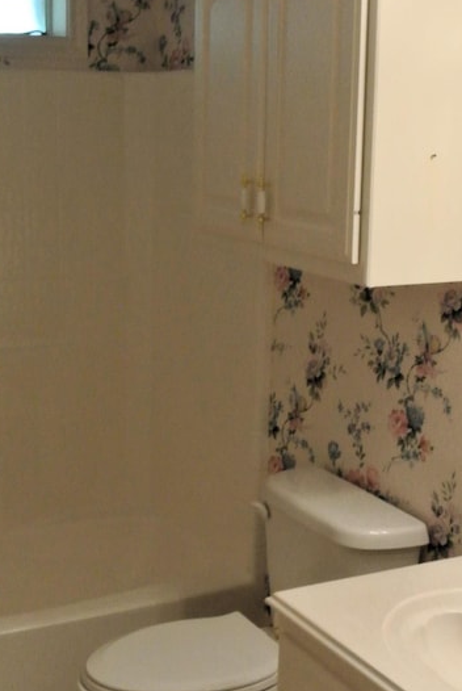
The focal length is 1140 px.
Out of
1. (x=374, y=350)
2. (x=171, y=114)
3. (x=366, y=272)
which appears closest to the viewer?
(x=366, y=272)

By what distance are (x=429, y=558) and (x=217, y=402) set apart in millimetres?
969

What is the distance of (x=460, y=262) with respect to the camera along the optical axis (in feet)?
7.07

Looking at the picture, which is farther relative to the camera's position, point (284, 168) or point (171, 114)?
point (171, 114)

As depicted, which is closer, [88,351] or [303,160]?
[303,160]

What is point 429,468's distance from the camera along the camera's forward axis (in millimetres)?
2395

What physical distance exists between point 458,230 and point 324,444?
791mm

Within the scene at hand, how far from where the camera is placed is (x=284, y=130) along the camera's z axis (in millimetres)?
2249

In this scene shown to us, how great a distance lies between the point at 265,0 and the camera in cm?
227

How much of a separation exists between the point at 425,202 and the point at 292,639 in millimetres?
811

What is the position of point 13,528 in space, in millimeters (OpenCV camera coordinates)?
(-666, 561, 3482)

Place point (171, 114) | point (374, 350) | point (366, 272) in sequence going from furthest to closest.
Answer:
point (171, 114), point (374, 350), point (366, 272)

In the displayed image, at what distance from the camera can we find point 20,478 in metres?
3.48

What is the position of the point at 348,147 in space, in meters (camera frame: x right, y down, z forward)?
(0.21, -0.36, 2.06)

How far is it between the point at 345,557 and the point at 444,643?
0.47 m

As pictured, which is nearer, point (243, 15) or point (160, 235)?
point (243, 15)

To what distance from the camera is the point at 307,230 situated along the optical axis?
7.23ft

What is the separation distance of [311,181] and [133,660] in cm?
108

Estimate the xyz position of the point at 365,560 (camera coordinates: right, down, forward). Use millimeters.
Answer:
(279, 446, 2390)

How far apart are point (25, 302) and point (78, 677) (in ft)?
3.67

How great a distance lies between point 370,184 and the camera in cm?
203

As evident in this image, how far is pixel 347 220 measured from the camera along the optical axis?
6.80ft

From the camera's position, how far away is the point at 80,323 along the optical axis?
350 cm
